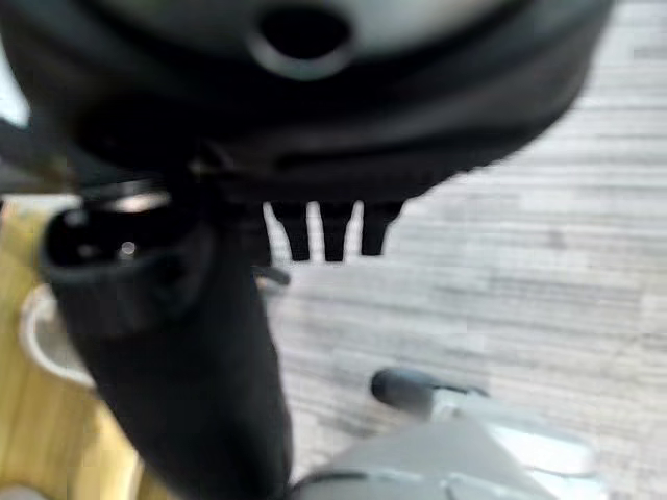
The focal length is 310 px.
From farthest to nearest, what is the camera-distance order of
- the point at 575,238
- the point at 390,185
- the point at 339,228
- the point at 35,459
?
the point at 575,238
the point at 35,459
the point at 339,228
the point at 390,185

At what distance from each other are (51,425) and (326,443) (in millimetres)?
392

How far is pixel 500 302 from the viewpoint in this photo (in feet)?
1.674

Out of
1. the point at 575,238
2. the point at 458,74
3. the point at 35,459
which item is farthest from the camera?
the point at 575,238

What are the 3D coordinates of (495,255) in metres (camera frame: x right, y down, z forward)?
(0.272, -0.008, 0.527)

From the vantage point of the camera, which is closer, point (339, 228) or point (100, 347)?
point (100, 347)

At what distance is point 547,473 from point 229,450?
21.8 centimetres

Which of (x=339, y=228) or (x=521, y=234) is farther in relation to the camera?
(x=521, y=234)

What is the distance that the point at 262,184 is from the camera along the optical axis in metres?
0.063

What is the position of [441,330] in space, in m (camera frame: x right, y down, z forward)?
(0.182, 0.118, 0.529)

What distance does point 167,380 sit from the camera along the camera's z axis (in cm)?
6.5

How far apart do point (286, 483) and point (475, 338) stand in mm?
476

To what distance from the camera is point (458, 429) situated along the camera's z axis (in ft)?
0.571

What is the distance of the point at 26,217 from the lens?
404 millimetres

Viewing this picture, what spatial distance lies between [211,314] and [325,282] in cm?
54.9

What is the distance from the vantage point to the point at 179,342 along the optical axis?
0.205 feet

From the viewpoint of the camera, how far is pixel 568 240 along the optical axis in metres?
0.498

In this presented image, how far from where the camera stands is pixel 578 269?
1.591 ft

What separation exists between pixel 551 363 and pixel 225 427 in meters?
0.542

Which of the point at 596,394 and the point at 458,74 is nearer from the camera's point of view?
the point at 458,74

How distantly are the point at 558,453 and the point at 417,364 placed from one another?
33.1cm

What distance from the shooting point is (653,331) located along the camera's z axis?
43.9 cm

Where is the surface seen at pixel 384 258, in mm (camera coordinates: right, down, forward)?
(95, -3, 585)
